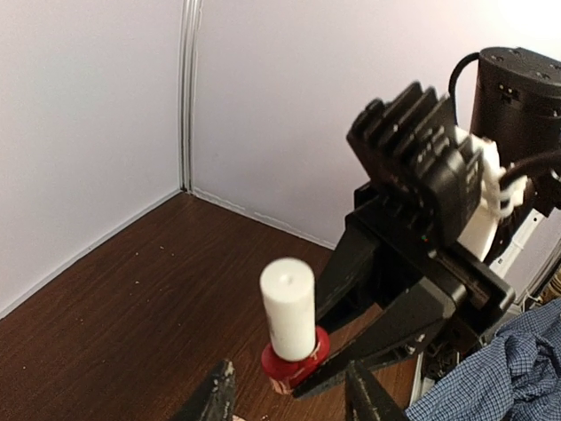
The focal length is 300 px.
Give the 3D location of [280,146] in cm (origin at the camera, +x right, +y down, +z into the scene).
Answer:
(0.1, -15.3, 70.2)

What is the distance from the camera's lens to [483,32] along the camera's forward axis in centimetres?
40.1

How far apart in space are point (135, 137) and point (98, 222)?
0.22 m

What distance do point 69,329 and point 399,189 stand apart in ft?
1.85

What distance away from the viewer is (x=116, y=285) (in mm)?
517

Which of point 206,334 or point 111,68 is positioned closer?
point 206,334

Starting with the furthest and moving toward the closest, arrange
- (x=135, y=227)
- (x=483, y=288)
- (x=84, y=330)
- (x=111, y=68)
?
(x=135, y=227), (x=111, y=68), (x=84, y=330), (x=483, y=288)

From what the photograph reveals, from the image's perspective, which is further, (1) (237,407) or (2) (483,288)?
(1) (237,407)

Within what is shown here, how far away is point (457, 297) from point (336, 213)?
0.60 m

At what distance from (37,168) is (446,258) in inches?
24.89

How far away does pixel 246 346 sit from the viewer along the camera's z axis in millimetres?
457

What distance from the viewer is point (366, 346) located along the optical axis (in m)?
0.12

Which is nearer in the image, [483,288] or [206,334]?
[483,288]

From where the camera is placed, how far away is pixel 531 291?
0.54 metres

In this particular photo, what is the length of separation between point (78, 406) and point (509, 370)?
0.69m

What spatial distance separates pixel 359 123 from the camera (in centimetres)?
7.7

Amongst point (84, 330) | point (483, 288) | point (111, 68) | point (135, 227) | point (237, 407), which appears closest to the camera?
point (483, 288)

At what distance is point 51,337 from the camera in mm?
386

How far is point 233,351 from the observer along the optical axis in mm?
445

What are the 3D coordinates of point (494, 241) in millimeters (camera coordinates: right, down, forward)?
(128, 17, 147)

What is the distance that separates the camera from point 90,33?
43.6 cm

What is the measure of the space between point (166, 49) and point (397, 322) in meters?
0.77

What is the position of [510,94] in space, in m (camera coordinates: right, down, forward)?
(0.111, -0.058, 0.108)
